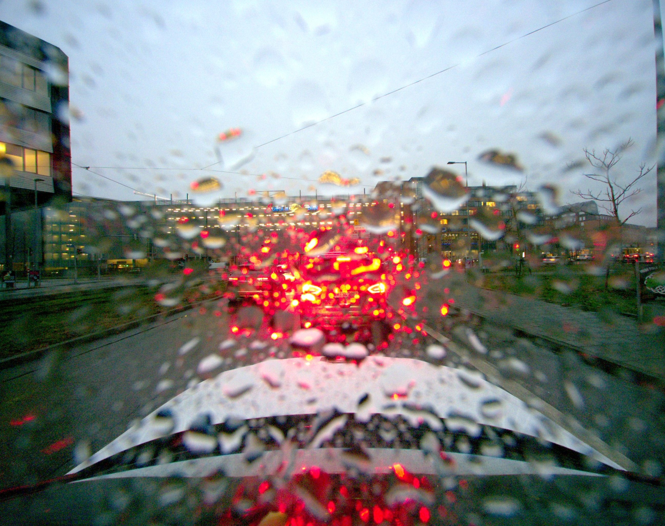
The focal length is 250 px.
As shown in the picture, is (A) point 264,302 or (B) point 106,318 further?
(A) point 264,302

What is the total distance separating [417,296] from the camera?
34.0ft

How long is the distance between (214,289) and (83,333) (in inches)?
348

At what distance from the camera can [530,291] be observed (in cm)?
952

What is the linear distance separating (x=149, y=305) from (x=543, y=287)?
607 inches

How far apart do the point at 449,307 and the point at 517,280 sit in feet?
26.8

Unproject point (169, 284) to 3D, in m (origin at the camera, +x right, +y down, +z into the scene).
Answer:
(-13.53, 1.80, 20.08)

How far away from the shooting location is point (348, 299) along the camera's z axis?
4.79 metres

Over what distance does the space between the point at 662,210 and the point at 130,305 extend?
14816 millimetres

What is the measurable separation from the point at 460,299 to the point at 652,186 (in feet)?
17.0

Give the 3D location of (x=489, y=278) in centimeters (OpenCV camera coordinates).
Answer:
(931, 105, 1523)

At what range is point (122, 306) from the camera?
9.04 meters

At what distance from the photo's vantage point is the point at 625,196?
8617 mm

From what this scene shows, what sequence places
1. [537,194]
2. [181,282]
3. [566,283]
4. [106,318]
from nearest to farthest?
1. [106,318]
2. [566,283]
3. [537,194]
4. [181,282]

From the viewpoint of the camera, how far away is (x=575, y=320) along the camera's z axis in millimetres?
5482

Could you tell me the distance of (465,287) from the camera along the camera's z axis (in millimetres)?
11508

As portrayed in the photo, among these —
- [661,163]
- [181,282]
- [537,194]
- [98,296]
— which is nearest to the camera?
[661,163]

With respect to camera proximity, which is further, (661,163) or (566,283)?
(566,283)

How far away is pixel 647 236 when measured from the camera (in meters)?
5.02

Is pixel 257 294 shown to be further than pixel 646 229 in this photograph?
Yes

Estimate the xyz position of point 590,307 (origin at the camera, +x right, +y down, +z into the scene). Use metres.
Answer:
(6.55, 1.17, 6.45)

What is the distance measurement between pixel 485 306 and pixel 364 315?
489cm

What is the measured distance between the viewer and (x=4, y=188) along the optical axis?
21.3 m
